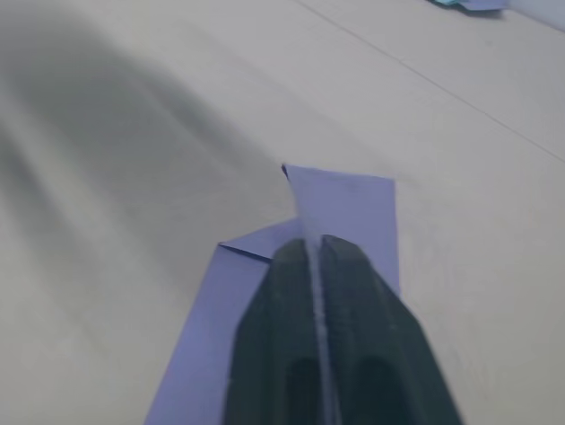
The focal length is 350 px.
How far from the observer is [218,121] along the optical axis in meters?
0.20

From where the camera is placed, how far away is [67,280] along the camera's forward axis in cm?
12.5

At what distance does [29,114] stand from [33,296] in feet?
0.35

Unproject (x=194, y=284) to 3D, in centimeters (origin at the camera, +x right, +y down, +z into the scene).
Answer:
(-3.2, 2.6, 12.7)

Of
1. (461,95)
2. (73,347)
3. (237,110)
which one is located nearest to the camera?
(73,347)

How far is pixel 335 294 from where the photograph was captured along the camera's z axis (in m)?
0.07

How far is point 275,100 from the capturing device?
226 millimetres

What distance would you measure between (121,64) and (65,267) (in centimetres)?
15.0

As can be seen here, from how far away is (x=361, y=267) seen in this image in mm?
76

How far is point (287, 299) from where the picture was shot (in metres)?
0.07

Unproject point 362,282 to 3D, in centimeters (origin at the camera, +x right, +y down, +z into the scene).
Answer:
(1.6, 1.4, 7.2)

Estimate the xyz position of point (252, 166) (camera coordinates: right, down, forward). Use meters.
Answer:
(-0.015, -0.023, 0.178)

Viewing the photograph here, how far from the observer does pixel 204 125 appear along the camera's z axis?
0.20 meters

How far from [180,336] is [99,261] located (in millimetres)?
46

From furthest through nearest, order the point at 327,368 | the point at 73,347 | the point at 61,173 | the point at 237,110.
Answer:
the point at 237,110
the point at 61,173
the point at 73,347
the point at 327,368

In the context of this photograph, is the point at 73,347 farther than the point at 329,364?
Yes

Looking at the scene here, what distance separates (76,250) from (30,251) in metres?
0.02

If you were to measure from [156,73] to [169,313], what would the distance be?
0.17 m

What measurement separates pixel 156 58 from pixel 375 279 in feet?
0.73

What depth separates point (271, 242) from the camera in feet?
0.44

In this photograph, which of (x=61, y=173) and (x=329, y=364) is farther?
(x=61, y=173)

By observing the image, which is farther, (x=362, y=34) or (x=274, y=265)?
(x=362, y=34)

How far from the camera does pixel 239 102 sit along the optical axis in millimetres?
217
